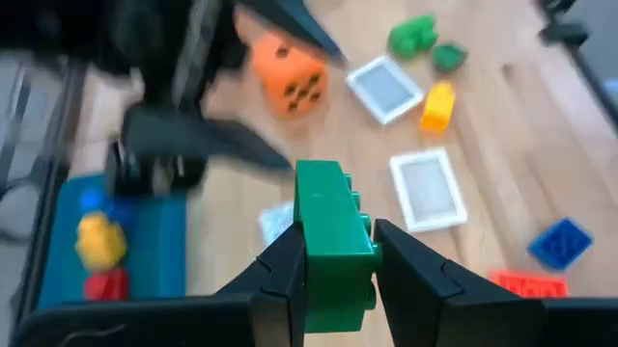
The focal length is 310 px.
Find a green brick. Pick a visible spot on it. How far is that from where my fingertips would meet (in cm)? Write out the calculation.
Where the fingertips would meet: pixel (340, 231), depth: about 11.0 cm
Green brick: pixel (332, 236), depth: about 9.0 cm
Forward = object depth - fingertip depth = 9.0 - 11.0 = -2.0 cm
Right of the fingertips: about -0.4 cm
Down from the fingertips: about -0.2 cm
Distance = sqrt(forward^2 + right^2 + down^2) = sqrt((-2.0)^2 + (-0.4)^2 + (-0.2)^2) = 2.0 cm
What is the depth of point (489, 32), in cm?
45.4
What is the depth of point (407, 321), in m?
0.07
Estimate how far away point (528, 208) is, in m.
0.35
